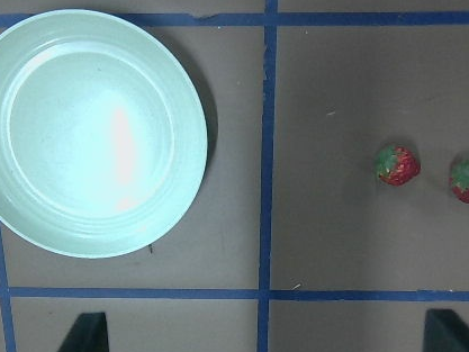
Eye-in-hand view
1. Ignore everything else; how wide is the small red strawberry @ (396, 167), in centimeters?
3.1 centimeters
